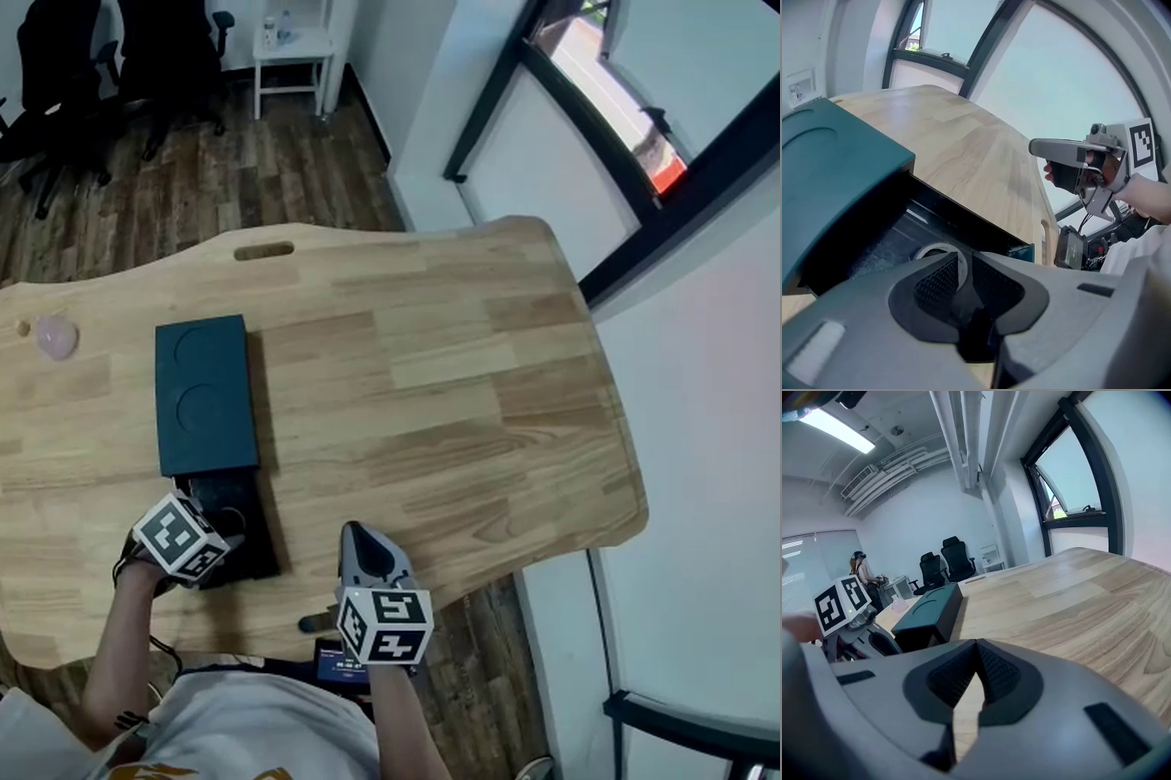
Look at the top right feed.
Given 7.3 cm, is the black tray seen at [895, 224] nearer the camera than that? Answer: No
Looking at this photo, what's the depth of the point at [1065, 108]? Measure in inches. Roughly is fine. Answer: It's about 30 in away.
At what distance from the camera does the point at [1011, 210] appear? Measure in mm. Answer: 231 mm.
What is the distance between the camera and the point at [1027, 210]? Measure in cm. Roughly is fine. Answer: Approximately 26 cm.
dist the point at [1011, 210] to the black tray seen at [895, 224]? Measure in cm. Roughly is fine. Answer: Estimated: 20 cm.
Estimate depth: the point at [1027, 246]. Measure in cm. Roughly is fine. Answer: About 14 cm from the camera.
